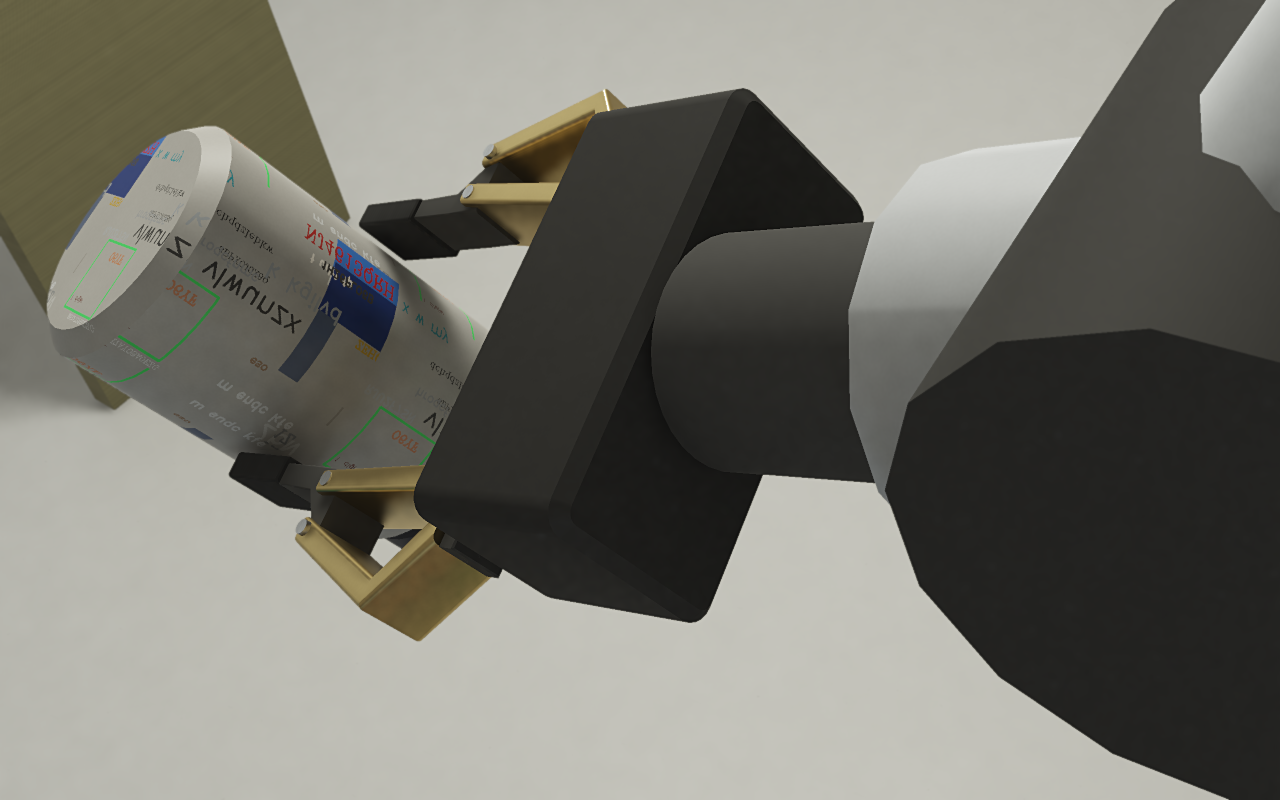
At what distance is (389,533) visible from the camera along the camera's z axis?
0.524 meters

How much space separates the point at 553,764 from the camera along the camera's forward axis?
187.5 cm

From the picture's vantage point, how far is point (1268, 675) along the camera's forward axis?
0.246 meters

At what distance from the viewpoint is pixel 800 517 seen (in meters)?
2.076

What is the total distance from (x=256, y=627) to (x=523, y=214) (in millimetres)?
1746

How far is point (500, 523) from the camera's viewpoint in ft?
1.176

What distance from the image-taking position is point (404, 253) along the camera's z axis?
0.521m

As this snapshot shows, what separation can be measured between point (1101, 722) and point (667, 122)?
18.3 cm

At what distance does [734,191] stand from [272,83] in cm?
221.9

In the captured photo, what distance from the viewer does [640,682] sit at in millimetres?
1936

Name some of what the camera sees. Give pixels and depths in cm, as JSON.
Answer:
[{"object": "jar", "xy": [257, 314], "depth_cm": 46.0}]

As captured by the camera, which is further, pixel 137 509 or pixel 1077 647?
pixel 137 509

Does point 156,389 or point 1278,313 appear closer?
point 1278,313

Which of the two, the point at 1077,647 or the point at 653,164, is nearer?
the point at 1077,647

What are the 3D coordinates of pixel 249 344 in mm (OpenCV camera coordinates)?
(-113, -16, 462)

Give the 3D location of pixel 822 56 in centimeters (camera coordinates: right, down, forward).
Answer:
(32.1, -60.5, 280.7)

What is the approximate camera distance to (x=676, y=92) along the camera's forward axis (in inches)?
110.46

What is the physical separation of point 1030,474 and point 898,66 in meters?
2.600
